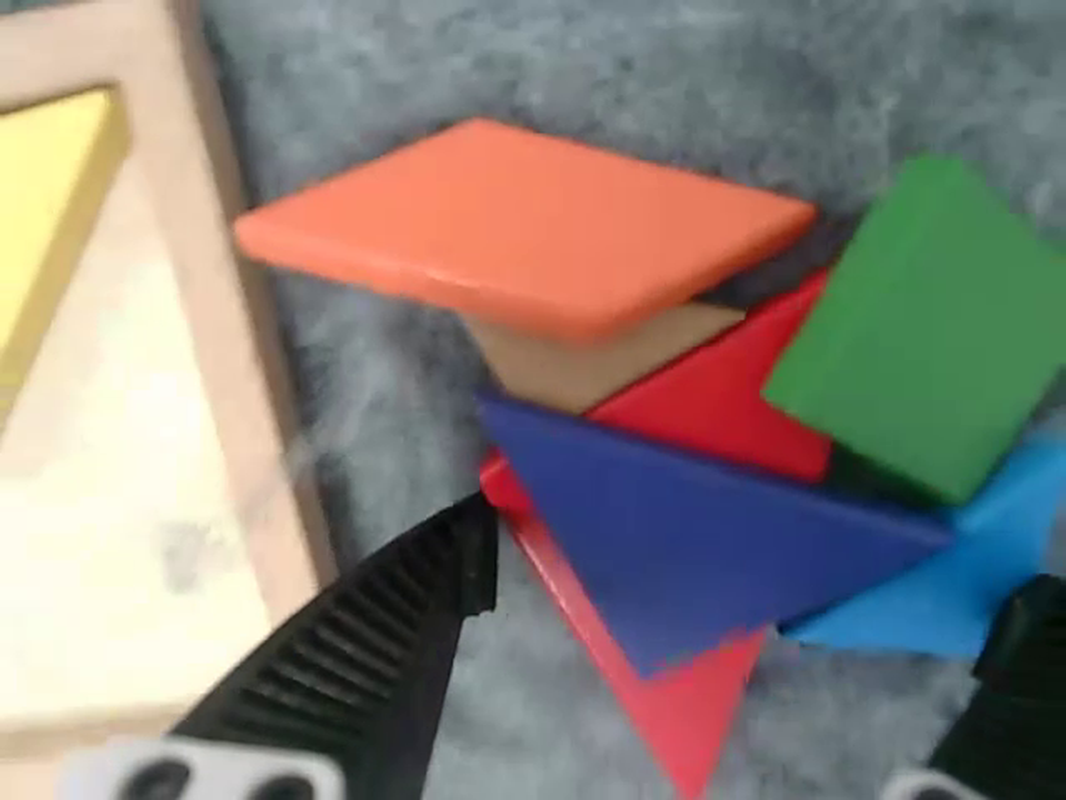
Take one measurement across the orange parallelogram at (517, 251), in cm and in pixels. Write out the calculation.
Physical span: about 2.7 cm
Edges: (499, 323), (547, 136)
Apparent span = sqrt((547 - 499)^2 + (323 - 136)^2) = 193 px
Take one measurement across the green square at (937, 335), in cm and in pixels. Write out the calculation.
Physical span: about 3.5 cm
Edges: (864, 453), (1013, 214)
Apparent span = sqrt((1013 - 864)^2 + (453 - 214)^2) = 282 px
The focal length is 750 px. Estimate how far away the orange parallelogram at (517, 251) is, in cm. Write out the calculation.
Depth = focal length * physical span / apparent span = 750 * 2.7 / 193 = 10.5 cm
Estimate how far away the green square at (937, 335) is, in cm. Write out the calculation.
Depth = focal length * physical span / apparent span = 750 * 3.5 / 282 = 9.3 cm
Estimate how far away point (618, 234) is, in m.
0.098
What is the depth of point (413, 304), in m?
0.116
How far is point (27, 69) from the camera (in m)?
0.103
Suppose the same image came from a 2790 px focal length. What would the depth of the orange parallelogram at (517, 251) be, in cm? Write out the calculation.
Depth = focal length * physical span / apparent span = 2790 * 2.7 / 193 = 39.0 cm
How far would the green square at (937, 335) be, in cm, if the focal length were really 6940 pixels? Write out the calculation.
Depth = focal length * physical span / apparent span = 6940 * 3.5 / 282 = 86.1 cm
